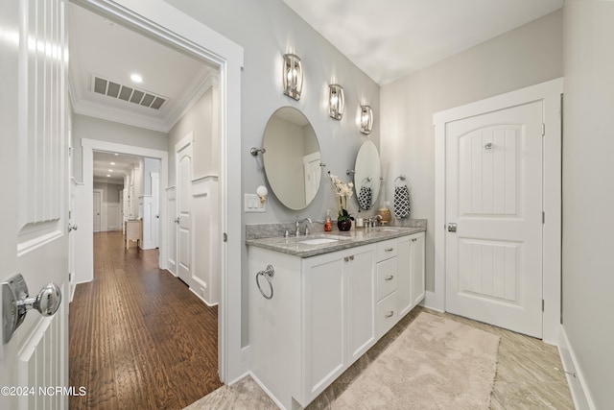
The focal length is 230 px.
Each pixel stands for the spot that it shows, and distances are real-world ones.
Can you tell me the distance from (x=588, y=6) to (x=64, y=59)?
2.49 meters

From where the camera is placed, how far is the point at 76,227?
9.55ft

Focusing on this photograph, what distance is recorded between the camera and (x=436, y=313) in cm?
240

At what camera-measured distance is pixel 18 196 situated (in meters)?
0.46

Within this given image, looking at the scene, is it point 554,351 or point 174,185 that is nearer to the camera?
point 554,351

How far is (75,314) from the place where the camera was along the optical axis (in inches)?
91.6

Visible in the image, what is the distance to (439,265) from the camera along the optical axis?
8.08 ft

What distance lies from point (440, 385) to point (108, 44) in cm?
394

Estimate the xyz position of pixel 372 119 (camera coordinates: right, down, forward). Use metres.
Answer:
(0.80, -1.04, 2.79)

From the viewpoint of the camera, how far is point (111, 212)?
11.0 m

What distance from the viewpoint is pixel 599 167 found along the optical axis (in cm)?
109

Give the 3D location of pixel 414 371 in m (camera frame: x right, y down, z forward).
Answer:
(0.73, 1.13, 1.55)

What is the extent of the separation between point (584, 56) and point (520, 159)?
94 centimetres

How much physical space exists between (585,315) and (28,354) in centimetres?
224

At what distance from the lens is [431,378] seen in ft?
4.87

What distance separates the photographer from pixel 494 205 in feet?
7.09

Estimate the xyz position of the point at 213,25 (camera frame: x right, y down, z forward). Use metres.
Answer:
(-0.59, -1.13, 1.44)

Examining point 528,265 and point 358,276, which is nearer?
point 358,276

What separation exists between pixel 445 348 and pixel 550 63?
2.51 meters

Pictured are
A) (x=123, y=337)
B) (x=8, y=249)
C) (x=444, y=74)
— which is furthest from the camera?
(x=444, y=74)

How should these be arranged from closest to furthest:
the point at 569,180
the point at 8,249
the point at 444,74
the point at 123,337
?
the point at 8,249
the point at 569,180
the point at 123,337
the point at 444,74

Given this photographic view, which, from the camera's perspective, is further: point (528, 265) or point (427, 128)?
point (427, 128)

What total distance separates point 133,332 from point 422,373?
2.35 meters
